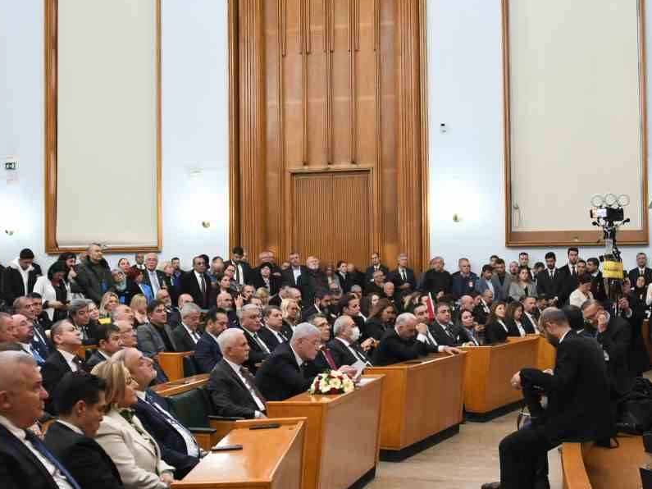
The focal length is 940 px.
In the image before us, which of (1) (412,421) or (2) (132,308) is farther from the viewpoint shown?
(2) (132,308)

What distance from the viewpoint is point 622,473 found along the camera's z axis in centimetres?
519

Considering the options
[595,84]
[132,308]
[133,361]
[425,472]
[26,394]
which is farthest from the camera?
[595,84]

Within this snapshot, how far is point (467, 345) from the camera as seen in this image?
9.30 m

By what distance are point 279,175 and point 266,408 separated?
29.9 ft

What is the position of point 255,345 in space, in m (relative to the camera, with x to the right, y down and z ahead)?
(-0.59, 0.84, 7.83)

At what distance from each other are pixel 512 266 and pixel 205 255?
4.27 metres

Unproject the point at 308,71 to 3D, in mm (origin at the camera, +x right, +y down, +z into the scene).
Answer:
(-260, -2609, 14247)

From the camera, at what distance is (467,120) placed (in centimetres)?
1358

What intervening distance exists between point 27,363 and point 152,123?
1222cm

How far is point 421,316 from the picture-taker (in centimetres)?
854

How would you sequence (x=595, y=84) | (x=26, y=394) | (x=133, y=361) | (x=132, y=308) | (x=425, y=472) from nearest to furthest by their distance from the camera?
(x=26, y=394)
(x=133, y=361)
(x=425, y=472)
(x=132, y=308)
(x=595, y=84)

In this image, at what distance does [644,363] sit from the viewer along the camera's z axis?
900 centimetres

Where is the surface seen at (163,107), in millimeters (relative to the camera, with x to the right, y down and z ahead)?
(-2494, -2106, 14463)

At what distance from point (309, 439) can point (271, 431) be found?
2.54 ft

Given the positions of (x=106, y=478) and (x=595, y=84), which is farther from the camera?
(x=595, y=84)

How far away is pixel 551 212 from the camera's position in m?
13.4

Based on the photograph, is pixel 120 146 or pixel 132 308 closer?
pixel 132 308

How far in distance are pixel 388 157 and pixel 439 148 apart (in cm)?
79

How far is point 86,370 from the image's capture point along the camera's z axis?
517 centimetres

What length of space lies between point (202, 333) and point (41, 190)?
27.3ft

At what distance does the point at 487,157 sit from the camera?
13.5m

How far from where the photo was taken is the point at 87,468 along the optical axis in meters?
3.26
